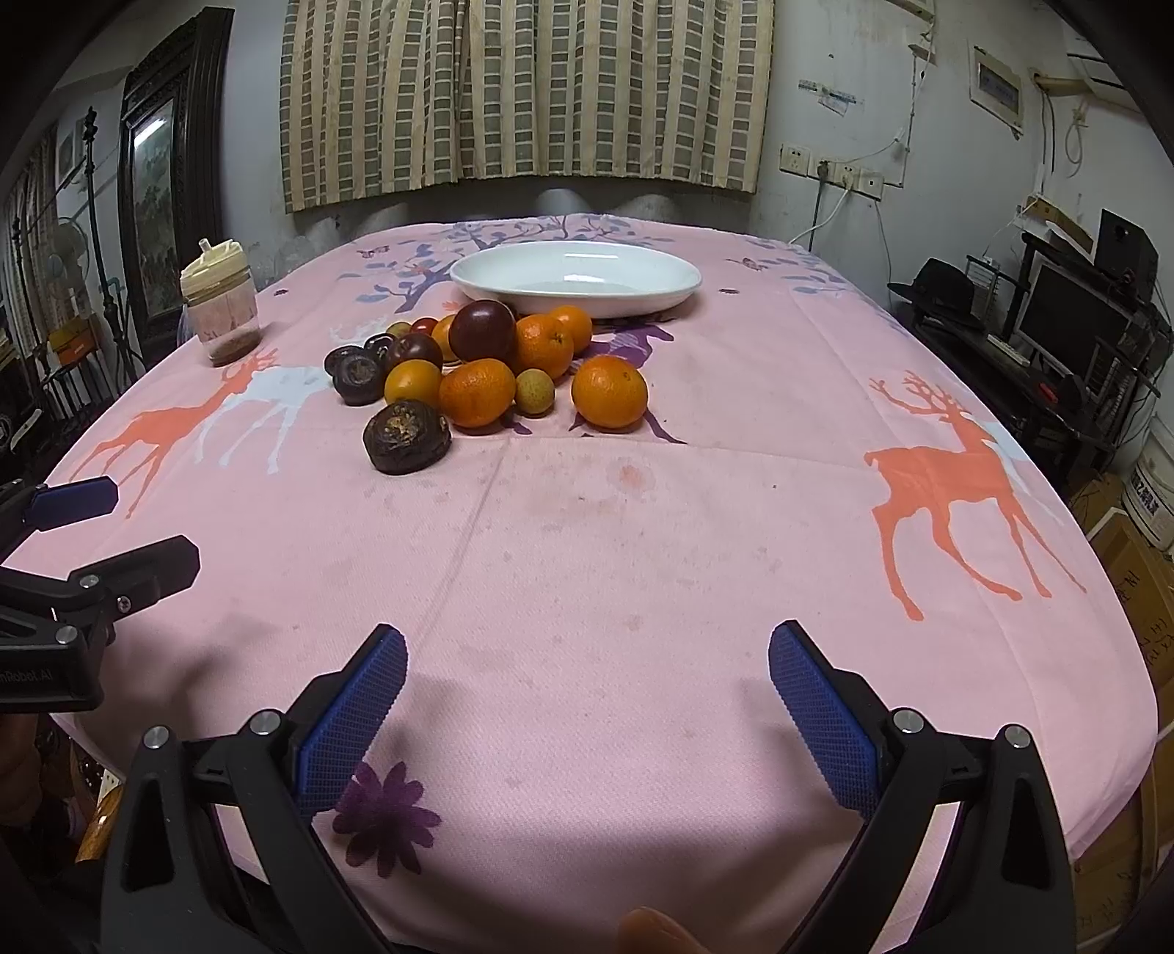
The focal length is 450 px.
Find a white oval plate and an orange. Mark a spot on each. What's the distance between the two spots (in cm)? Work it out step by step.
White oval plate: pixel (609, 279), depth: about 46.3 cm
Orange: pixel (609, 392), depth: about 23.5 cm
Gap in the image plane: about 18.9 cm
Depth gap = 46.3 - 23.5 = 22.8 cm
Distance = sqrt(gap in the image plane^2 + depth gap^2) = sqrt(18.9^2 + 22.8^2) = 29.6 cm
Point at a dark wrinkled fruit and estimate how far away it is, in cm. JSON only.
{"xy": [405, 439], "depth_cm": 20.6}
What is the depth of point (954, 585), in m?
0.17
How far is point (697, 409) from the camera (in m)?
0.27
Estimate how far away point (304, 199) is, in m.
0.98
